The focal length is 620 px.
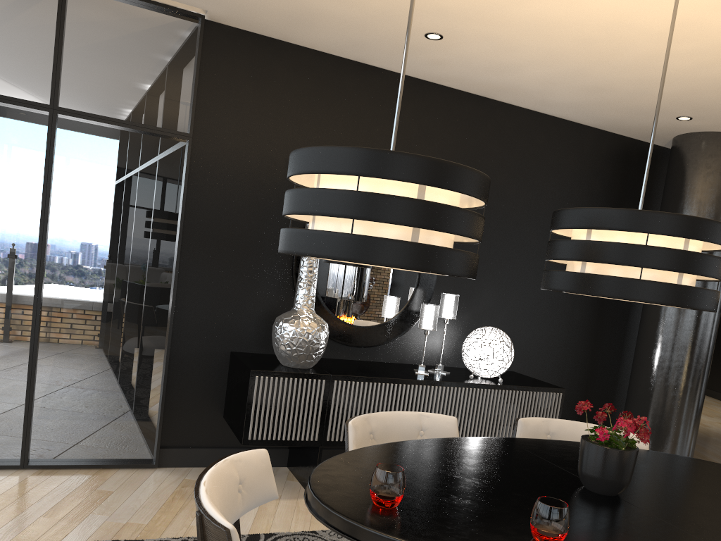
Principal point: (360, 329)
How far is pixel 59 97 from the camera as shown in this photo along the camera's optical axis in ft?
11.2

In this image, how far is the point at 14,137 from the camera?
3.37 m

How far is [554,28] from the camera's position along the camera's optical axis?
3156 mm

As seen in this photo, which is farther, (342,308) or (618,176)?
(618,176)

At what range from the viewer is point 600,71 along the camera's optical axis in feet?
12.0

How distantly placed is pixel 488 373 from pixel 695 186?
2.16 meters

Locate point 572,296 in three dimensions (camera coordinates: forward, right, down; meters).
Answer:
(5.01, 1.71, -0.27)

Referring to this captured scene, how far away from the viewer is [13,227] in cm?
343

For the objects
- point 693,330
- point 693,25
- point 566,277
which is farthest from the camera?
point 693,330

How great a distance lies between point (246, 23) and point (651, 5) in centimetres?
219

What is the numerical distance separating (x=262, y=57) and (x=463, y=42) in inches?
48.2

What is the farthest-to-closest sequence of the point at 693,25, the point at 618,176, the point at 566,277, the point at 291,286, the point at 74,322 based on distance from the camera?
1. the point at 618,176
2. the point at 291,286
3. the point at 74,322
4. the point at 693,25
5. the point at 566,277

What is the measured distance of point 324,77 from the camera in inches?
157

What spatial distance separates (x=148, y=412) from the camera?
3856 millimetres

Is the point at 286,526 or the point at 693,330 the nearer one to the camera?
the point at 286,526

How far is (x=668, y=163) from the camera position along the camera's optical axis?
4893 mm

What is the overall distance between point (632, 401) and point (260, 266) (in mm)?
3117

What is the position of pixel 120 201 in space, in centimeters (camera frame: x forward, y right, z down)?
(362, -140, -75)

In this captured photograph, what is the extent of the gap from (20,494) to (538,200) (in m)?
3.94

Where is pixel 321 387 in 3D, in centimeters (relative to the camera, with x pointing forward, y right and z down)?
(364, -23, 33)

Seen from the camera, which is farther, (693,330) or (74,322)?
(693,330)

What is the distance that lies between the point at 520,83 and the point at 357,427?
109 inches

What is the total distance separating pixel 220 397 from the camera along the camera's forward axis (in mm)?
4021
